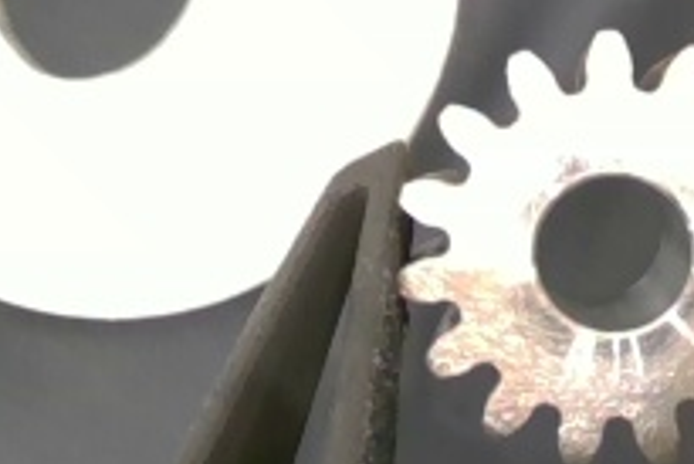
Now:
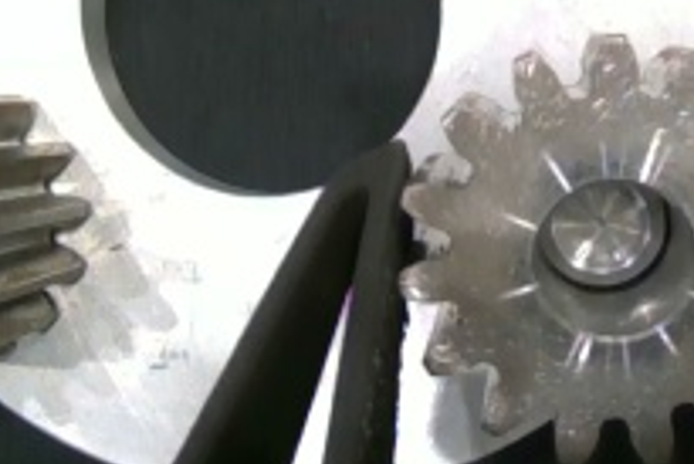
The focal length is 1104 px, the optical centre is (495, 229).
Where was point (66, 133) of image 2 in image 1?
out of view
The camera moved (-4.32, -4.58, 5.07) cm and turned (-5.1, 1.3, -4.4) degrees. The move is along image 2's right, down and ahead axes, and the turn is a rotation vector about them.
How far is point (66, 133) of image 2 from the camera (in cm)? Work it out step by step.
In image 1: out of view, so can't triangulate
Depth ≈ 14.9 cm
